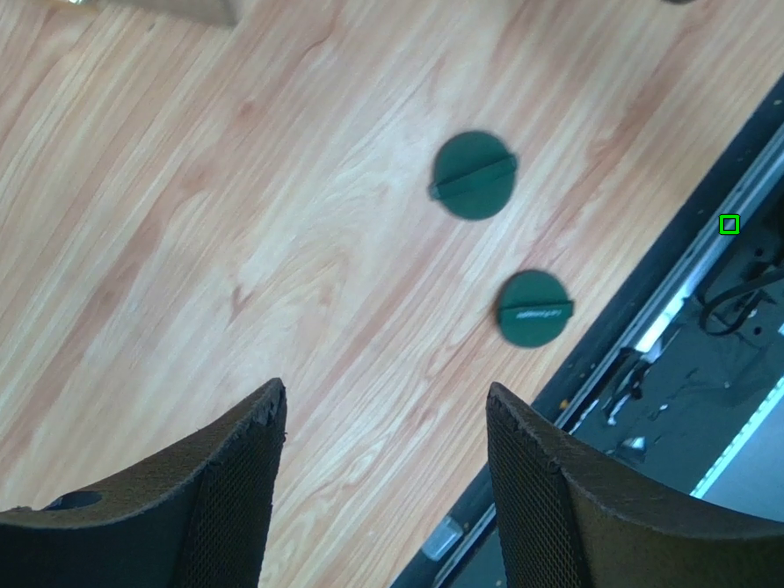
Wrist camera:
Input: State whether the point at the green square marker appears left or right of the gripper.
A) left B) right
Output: B)
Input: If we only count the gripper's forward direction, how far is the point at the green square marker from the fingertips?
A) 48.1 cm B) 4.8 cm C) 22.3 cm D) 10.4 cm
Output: C)
